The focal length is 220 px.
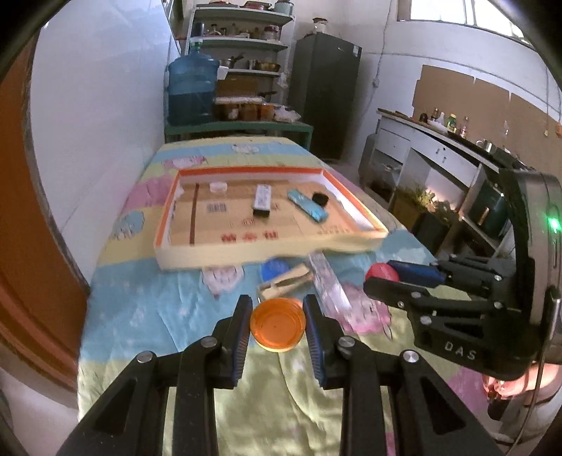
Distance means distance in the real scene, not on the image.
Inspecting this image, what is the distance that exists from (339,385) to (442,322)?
0.233 ft

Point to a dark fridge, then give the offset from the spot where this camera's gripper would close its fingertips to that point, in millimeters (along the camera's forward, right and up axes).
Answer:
[325, 91], offset (1607, 477, 1569)

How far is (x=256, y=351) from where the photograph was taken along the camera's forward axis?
16.6 centimetres

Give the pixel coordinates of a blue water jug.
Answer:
[191, 91]

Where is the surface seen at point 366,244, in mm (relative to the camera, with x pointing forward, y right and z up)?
(281, 122, 0)

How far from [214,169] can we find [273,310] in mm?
340

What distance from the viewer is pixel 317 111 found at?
73.71 inches

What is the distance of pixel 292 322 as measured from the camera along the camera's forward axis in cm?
11.8

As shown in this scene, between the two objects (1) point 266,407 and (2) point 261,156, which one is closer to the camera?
(1) point 266,407

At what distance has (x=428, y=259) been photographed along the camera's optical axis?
297 mm

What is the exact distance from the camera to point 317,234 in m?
0.304

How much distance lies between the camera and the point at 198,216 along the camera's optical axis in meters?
0.294

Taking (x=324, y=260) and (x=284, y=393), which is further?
(x=324, y=260)

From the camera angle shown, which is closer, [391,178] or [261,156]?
[261,156]

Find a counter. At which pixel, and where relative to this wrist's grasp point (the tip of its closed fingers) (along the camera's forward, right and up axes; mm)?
[439, 140], offset (753, 940, 636)

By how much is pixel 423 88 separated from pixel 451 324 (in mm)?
2132

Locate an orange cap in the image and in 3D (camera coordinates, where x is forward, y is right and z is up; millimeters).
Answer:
[278,324], at (116, 0, -46)

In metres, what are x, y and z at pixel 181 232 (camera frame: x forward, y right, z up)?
(0.268, -0.130, 0.016)

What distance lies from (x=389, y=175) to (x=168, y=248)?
5.544 ft

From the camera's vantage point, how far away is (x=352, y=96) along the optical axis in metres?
1.842

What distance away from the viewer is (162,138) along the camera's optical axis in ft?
2.556
